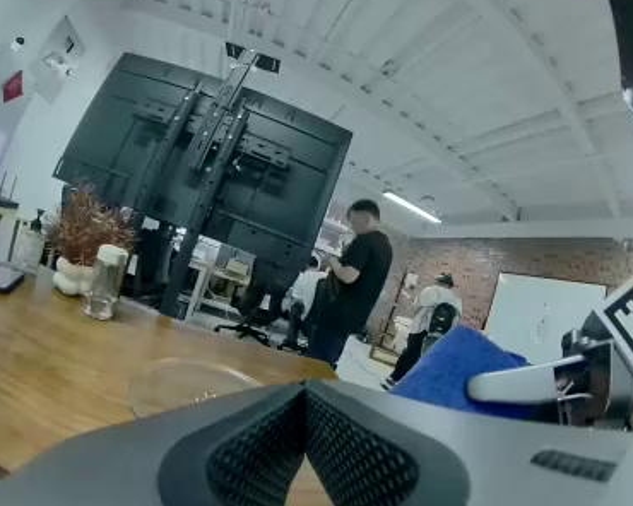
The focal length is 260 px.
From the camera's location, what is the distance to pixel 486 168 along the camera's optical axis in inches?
115.83

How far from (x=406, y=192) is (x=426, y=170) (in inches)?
34.80

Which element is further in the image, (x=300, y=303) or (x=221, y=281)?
(x=221, y=281)

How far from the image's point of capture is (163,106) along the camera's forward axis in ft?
2.78

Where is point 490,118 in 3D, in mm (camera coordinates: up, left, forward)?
(1319, -1712, 2138)

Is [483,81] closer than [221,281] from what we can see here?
Yes

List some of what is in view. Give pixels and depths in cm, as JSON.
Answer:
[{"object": "cloth", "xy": [461, 363], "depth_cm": 21.6}]

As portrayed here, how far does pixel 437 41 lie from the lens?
5.181ft

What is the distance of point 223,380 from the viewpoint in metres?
0.44

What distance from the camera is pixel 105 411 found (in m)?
0.24

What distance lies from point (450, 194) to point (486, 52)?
2.66 meters

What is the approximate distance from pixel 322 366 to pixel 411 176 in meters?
3.78

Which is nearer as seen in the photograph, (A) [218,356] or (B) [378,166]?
(A) [218,356]

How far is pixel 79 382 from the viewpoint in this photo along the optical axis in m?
0.26

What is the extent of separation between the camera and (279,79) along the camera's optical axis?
256.3 centimetres

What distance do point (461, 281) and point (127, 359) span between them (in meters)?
4.64

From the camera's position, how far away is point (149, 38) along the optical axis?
2117mm

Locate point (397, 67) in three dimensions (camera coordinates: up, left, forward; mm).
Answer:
(1650, -737, 1984)
